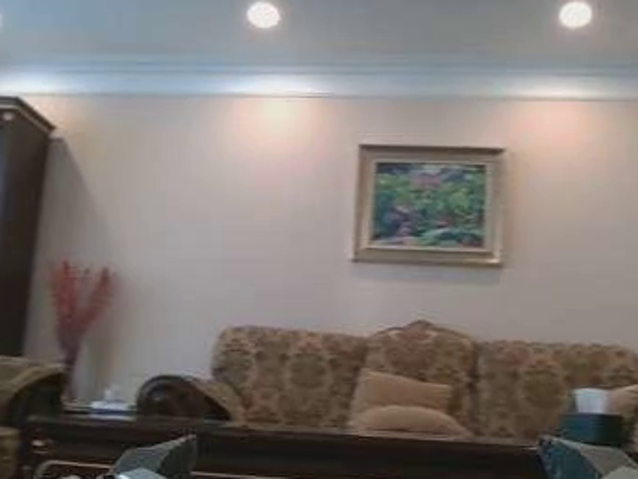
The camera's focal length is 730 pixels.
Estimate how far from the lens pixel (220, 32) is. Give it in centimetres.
398.5 centimetres.

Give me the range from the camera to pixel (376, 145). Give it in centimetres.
402.4 centimetres.

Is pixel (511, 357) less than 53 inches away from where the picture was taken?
Nope.

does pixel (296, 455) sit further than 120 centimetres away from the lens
Yep.

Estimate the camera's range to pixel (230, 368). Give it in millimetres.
3512 millimetres.

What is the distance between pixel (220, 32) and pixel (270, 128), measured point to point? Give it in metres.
0.577 metres.

